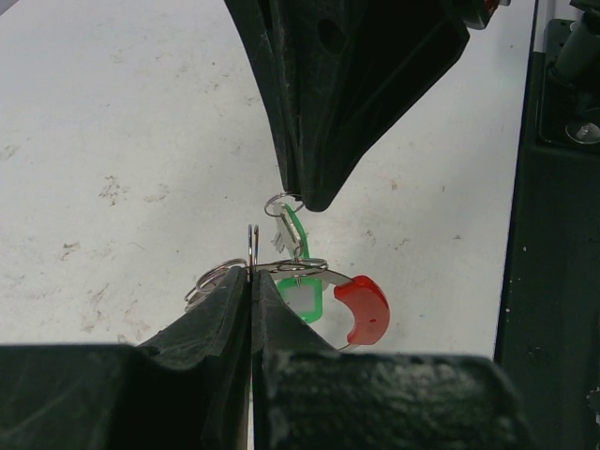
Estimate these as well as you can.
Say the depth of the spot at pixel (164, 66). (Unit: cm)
48.1 centimeters
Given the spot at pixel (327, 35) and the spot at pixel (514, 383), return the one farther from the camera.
the spot at pixel (514, 383)
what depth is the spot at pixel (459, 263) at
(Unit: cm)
33.3 centimeters
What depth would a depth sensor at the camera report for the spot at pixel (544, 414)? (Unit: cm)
27.3 centimeters
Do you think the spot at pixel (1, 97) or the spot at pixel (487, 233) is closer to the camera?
the spot at pixel (487, 233)
